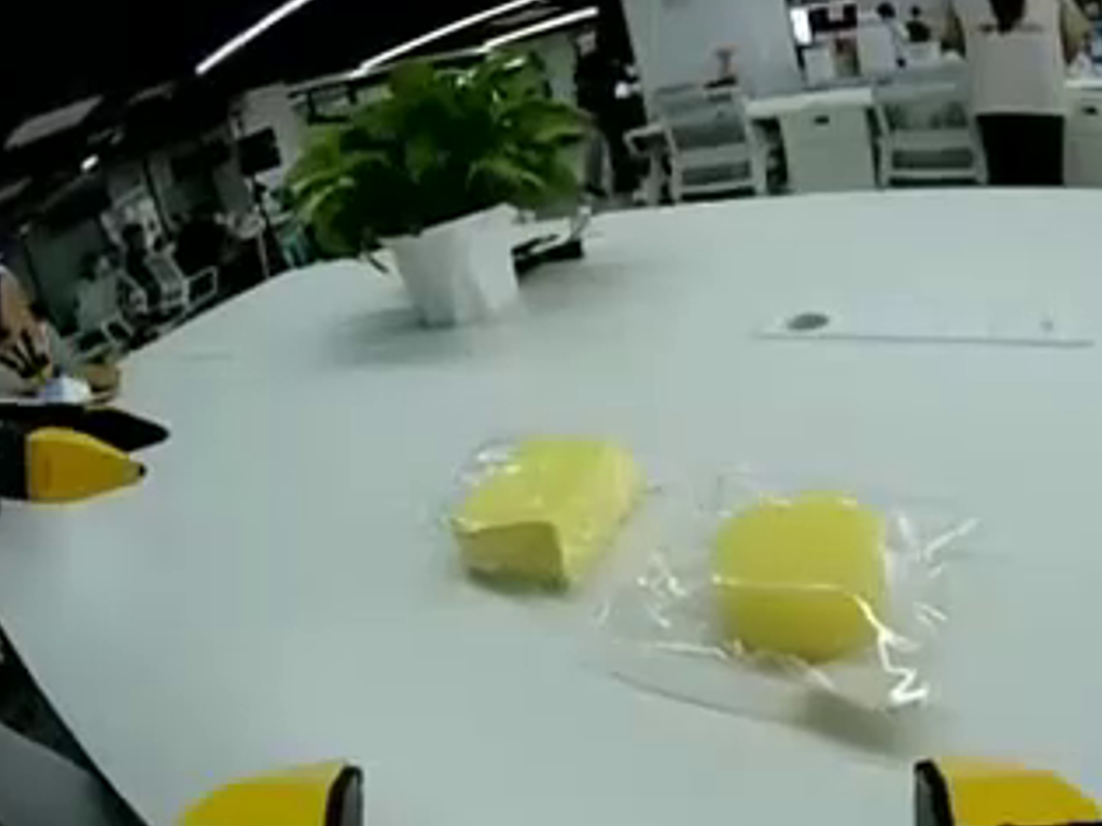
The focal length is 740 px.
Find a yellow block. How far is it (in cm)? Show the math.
Position in the image: (799, 582)
Edge pixels: (715, 577), (883, 577)
Apparent size = 883 - 715 = 168 px
Actual size ≈ 7.1 cm
Distance = focal length · actual size / apparent size = 740 · 7.1 / 168 = 31.3 cm
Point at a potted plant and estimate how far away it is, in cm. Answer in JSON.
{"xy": [428, 180], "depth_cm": 77.7}
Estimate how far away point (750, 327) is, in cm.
66.3
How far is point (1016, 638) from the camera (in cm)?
27.9
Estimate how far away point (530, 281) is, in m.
1.007
